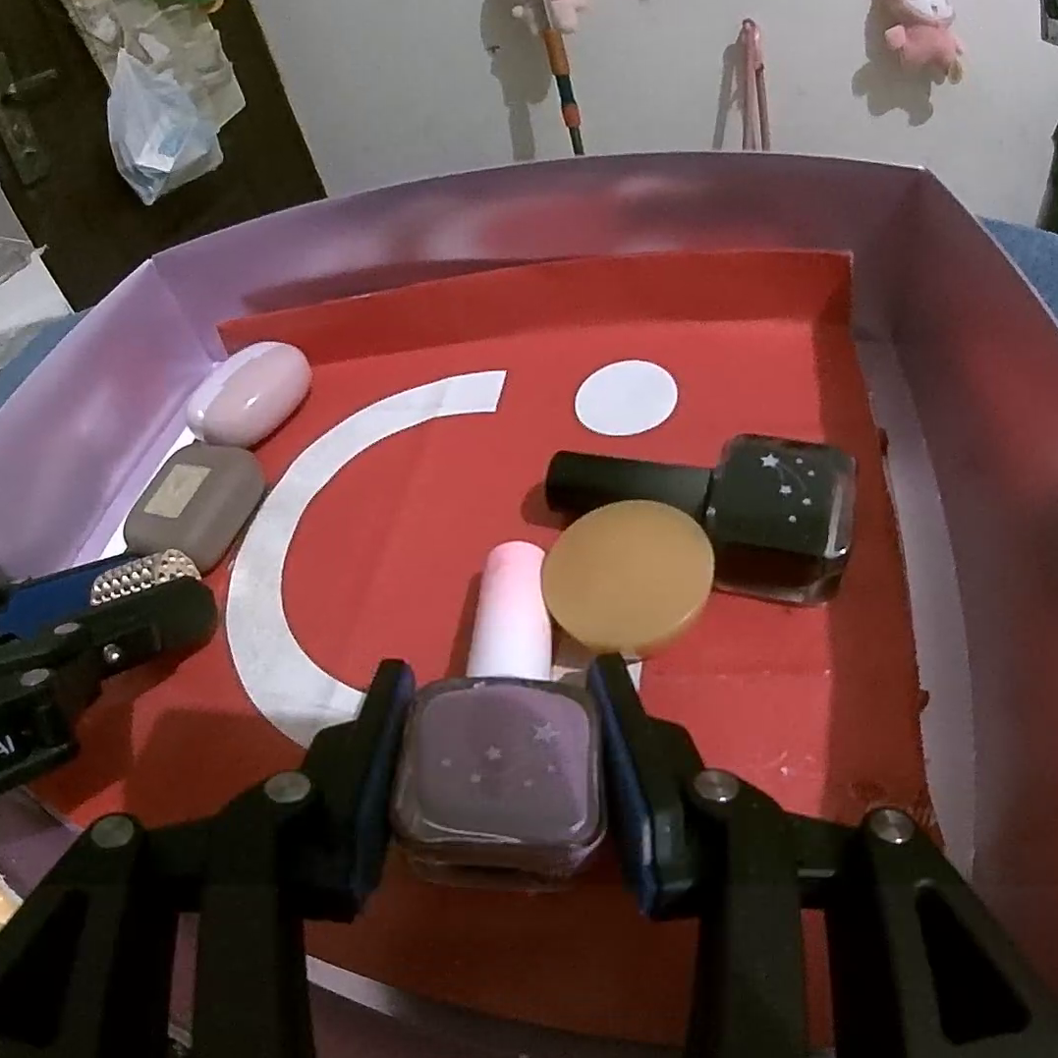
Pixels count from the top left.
In the camera image, which way does the gripper travel when it goes straight from the black nail polish bottle located at <782, 514> over to the purple nail polish bottle located at <502, 759>: right or left?
Answer:
left
Bucketing x into two bins where bin 0 is the left half, which does the black nail polish bottle located at <782, 514> fall in, column 1 or column 0?
Answer:
column 1
